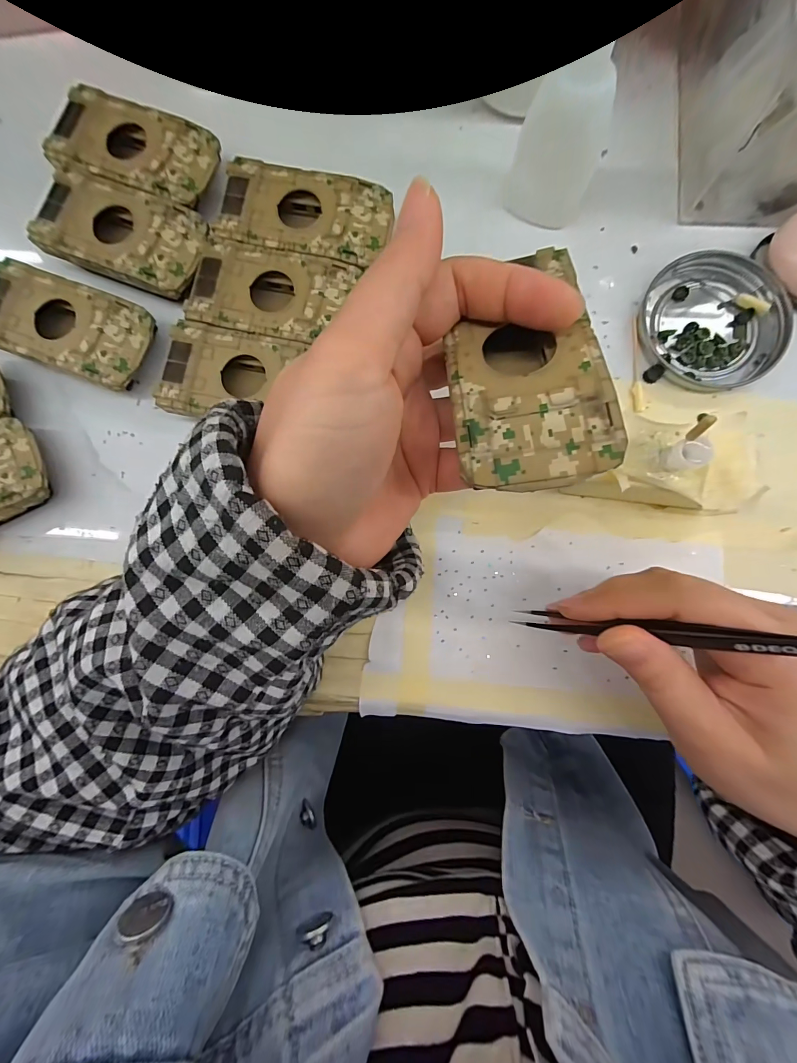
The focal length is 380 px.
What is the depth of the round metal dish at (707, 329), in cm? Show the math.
Opposite edges: (636, 321), (793, 321)
Physical span ≈ 9.0 cm
Apparent span = 793 − 636 = 157 px
Distance = focal length × physical span ÷ apparent span = 380 × 9.0 ÷ 157 = 21.8 cm
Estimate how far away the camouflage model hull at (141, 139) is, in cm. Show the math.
Opposite edges: (57, 121), (214, 175)
Physical span ≈ 9.9 cm
Apparent span = √((214 − 57)² + (175 − 121)²) = 166 px
Distance = focal length × physical span ÷ apparent span = 380 × 9.9 ÷ 166 = 22.7 cm
